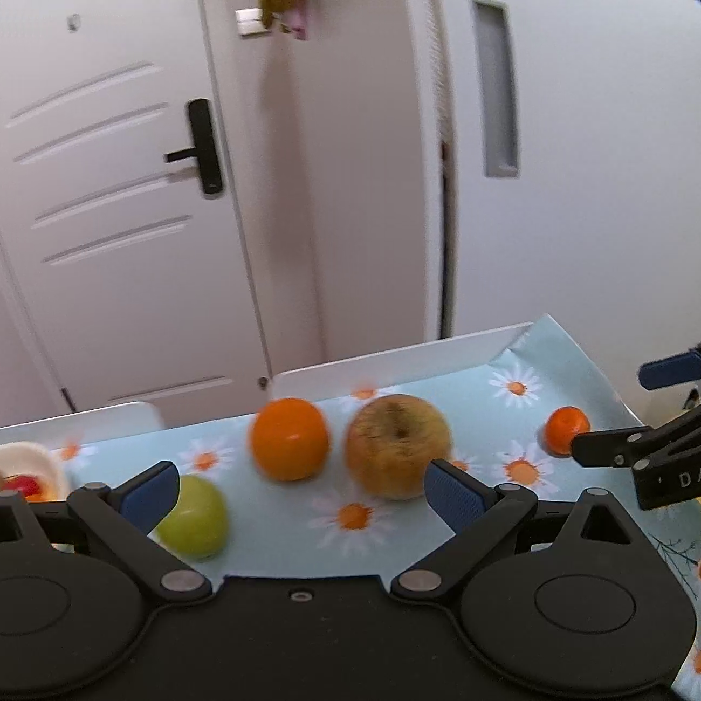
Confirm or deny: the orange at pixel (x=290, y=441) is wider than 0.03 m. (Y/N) Y
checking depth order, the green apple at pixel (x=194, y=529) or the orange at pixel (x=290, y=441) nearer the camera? the green apple
